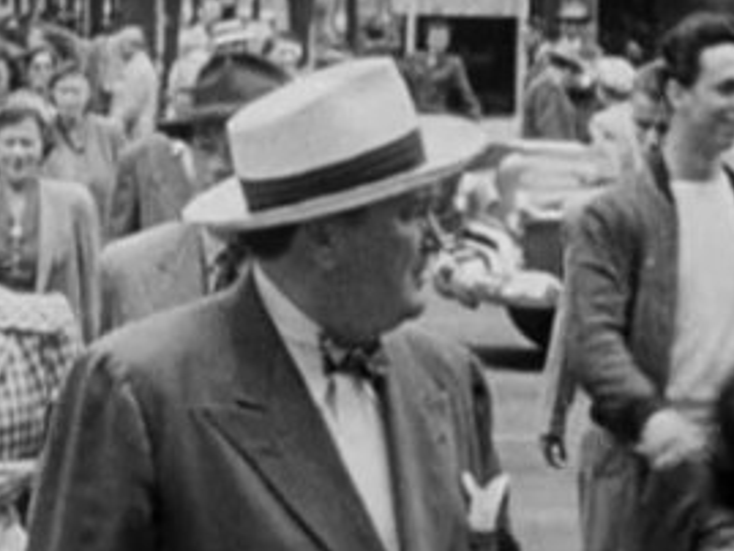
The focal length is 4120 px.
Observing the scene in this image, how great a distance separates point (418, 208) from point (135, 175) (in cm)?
802

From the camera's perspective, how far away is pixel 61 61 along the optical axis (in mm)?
21316

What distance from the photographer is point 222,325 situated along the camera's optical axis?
5566 mm

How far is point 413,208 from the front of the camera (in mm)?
5561

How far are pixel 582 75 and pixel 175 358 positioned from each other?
25.3m

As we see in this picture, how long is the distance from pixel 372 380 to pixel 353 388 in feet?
0.11

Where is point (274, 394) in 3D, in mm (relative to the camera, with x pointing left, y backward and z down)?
(124, -5505, 159)

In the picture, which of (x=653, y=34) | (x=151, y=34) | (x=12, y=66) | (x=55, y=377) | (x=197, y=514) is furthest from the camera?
(x=151, y=34)

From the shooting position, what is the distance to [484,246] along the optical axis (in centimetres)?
2293

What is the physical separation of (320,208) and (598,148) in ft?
60.6

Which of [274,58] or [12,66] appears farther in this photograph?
[12,66]

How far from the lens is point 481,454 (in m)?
5.79

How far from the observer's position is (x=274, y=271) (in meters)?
5.56

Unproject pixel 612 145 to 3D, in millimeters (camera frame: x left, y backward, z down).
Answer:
(-1375, -23122, -725)

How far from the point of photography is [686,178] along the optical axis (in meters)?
9.42

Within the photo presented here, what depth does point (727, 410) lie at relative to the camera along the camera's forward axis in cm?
435

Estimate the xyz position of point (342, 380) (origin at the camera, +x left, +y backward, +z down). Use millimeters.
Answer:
(33, -5568, 142)

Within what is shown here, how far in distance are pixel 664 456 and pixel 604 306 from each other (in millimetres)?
409

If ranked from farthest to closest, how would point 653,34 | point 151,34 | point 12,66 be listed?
1. point 151,34
2. point 653,34
3. point 12,66

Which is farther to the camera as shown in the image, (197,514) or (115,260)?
(115,260)

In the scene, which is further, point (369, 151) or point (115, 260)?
point (115, 260)

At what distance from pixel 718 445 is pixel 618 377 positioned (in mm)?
4807

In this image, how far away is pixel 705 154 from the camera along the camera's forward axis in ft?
30.9
